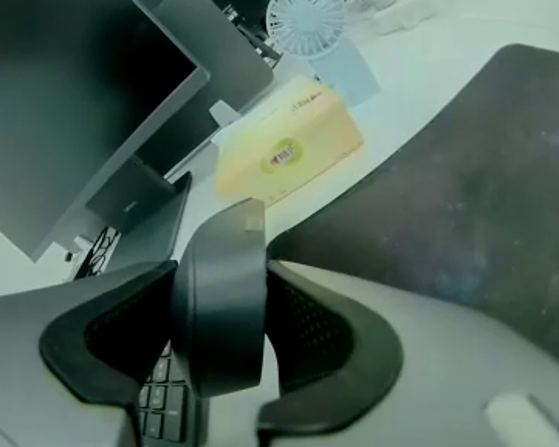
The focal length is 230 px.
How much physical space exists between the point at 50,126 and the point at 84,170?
0.236ft

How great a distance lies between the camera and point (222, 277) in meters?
0.091

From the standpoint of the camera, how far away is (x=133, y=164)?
0.990ft

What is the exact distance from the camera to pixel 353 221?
0.154m

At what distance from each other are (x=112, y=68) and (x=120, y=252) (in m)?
0.320

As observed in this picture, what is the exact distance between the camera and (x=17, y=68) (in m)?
0.116

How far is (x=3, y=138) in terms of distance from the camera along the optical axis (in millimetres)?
165

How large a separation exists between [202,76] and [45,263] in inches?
66.20

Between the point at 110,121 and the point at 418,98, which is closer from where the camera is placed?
the point at 418,98

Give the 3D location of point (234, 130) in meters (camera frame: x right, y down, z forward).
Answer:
(-0.042, -0.089, 0.210)

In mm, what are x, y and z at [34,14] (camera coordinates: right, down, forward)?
(-242, -196, 86)

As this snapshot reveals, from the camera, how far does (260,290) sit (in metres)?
0.094

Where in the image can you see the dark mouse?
[222, 300]

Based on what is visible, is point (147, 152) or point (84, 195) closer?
point (84, 195)

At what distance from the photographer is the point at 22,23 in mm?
86

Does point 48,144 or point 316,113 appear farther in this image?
point 48,144

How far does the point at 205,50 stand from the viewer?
0.969 feet

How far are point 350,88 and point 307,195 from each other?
0.364 ft
